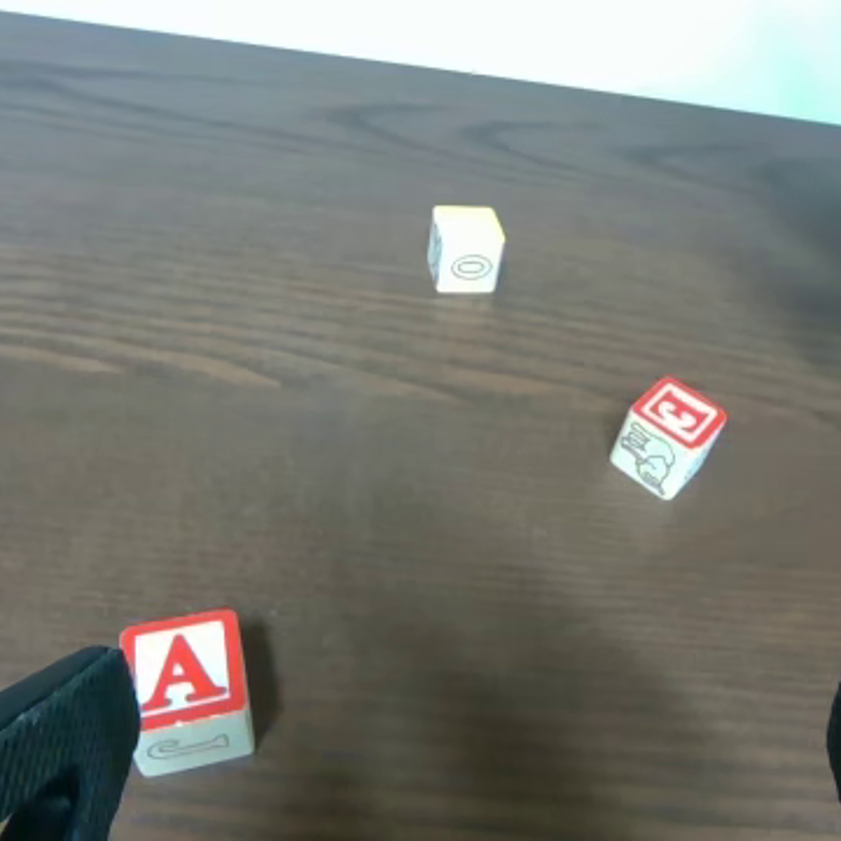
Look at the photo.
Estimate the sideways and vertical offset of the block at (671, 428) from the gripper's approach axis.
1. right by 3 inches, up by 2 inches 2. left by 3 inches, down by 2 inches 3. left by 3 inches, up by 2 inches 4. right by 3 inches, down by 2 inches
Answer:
4
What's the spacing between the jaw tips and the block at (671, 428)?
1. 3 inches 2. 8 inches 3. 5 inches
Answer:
2
